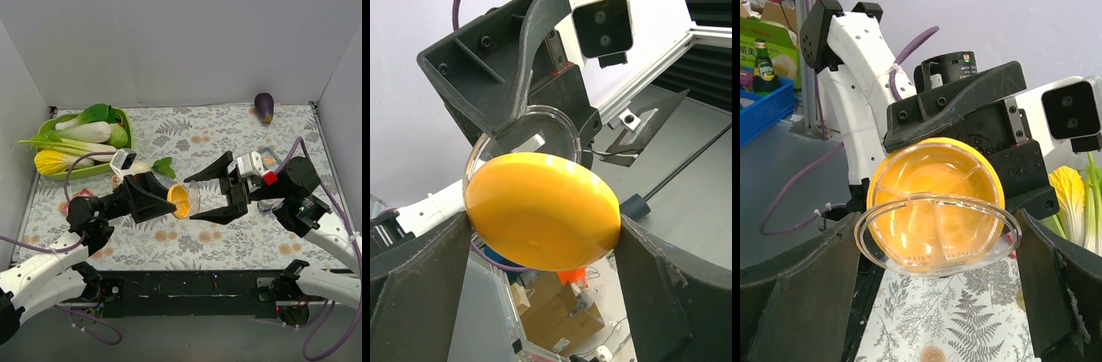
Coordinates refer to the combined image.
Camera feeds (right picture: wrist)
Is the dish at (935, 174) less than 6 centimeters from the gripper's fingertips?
Yes

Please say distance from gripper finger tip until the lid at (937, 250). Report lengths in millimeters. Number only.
28

